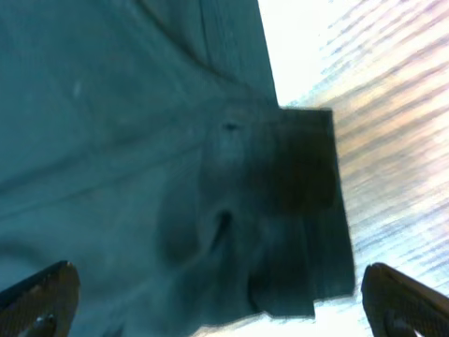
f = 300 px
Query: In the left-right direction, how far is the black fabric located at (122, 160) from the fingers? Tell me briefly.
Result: About 57 mm to the left, I think.
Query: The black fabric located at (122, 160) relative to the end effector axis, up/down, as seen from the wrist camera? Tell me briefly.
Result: A correction of 2 mm up.
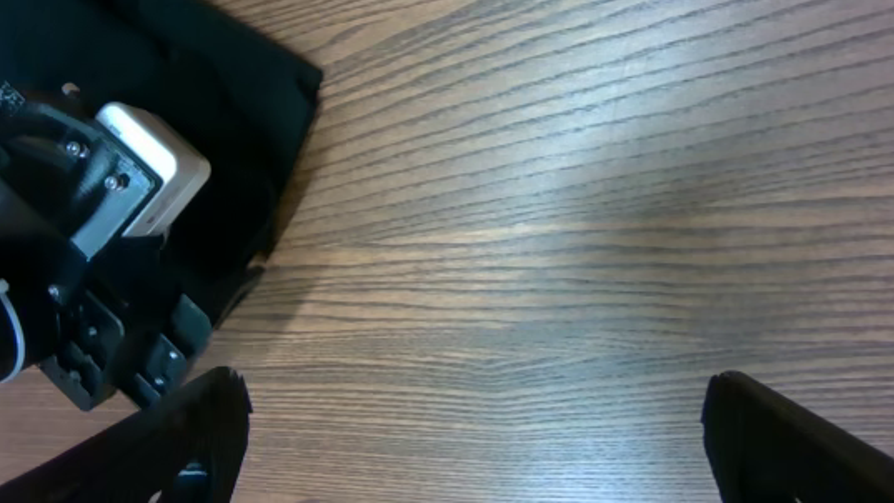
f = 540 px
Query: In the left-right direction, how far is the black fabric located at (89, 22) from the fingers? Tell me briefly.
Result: About 234 mm to the left, I think.
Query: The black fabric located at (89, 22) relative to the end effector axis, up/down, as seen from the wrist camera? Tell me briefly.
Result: A correction of 35 mm up.
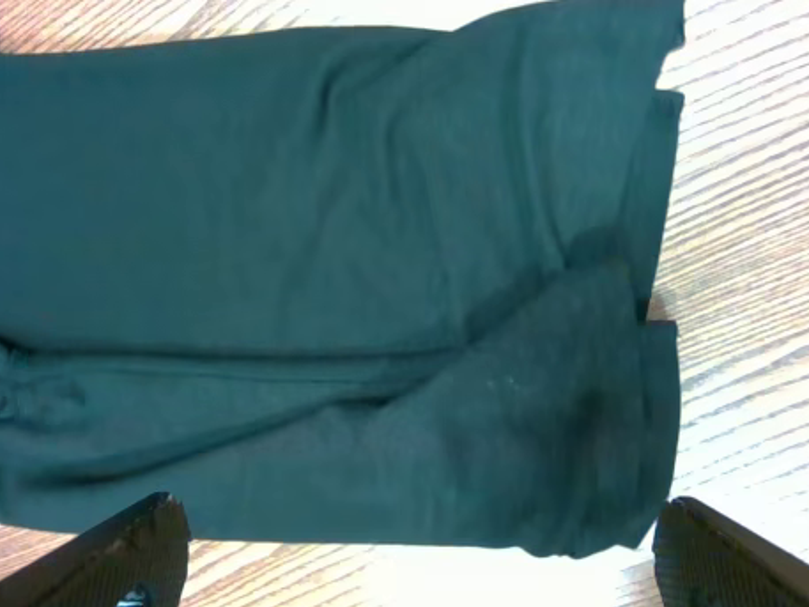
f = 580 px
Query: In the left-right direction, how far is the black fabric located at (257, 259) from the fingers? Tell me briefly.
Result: About 94 mm to the left, I think.
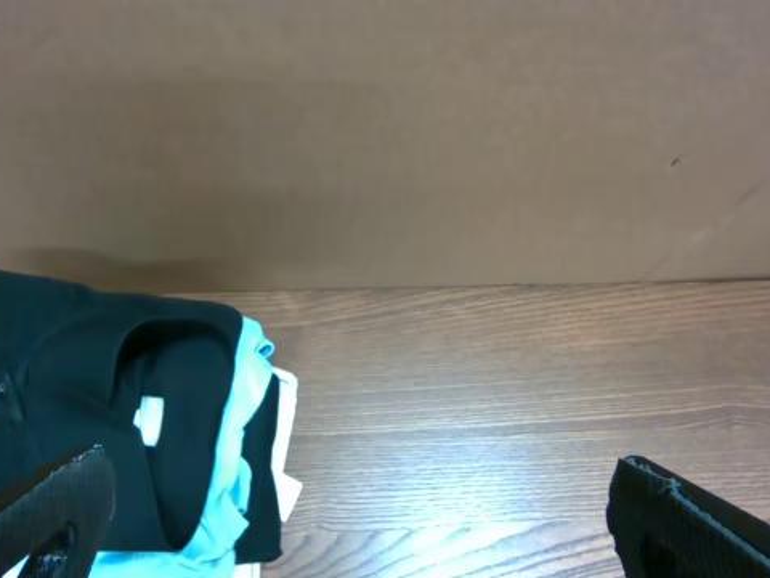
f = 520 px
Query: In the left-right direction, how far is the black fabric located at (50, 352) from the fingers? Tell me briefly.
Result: About 201 mm to the left, I think.
